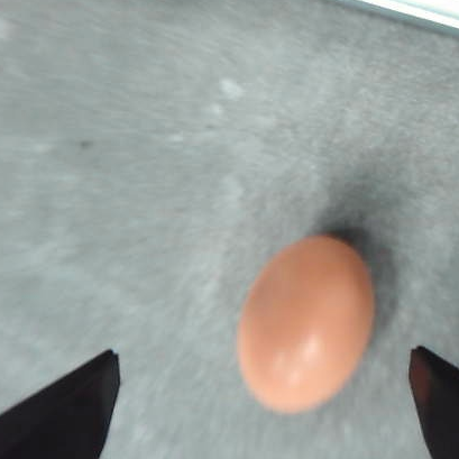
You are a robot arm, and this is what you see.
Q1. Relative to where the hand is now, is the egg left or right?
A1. Right

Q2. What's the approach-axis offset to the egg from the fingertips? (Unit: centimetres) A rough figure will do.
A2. 3 centimeters

